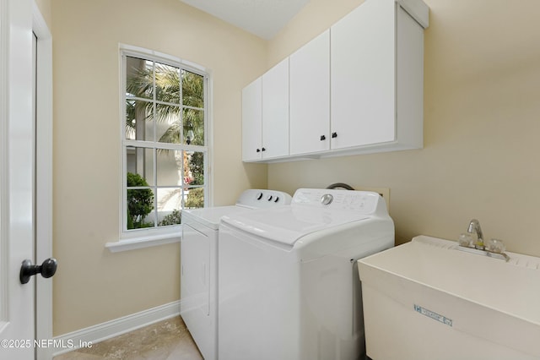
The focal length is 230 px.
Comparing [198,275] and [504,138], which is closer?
[504,138]

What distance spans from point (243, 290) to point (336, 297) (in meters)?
0.45

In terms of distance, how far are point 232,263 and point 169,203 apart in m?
1.22

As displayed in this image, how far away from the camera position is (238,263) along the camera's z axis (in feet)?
3.81

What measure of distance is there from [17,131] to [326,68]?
1.49 metres

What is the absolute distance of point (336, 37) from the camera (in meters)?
1.42

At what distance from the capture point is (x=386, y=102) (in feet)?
3.81

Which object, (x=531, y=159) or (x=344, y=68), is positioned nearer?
(x=531, y=159)

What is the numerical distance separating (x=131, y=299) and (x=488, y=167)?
256 cm

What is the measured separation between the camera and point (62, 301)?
1.60 metres

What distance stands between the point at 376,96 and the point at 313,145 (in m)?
0.51

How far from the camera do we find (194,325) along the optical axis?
1665 mm

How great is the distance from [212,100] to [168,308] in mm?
1992

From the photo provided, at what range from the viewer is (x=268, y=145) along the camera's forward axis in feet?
6.74

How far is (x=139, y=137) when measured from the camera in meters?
1.99

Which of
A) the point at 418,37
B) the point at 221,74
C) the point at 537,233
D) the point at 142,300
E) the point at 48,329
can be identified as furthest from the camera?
the point at 221,74

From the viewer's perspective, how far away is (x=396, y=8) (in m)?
1.13

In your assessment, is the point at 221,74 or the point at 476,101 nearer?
the point at 476,101

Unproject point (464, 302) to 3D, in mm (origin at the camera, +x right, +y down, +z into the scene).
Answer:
(593, 372, 688)

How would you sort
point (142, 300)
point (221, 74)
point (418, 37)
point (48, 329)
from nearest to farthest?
point (418, 37), point (48, 329), point (142, 300), point (221, 74)

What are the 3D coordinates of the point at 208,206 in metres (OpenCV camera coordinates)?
(-0.63, 0.27, 2.30)

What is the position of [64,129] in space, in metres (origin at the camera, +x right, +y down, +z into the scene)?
(-1.46, -0.36, 1.60)

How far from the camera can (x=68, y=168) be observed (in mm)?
1613
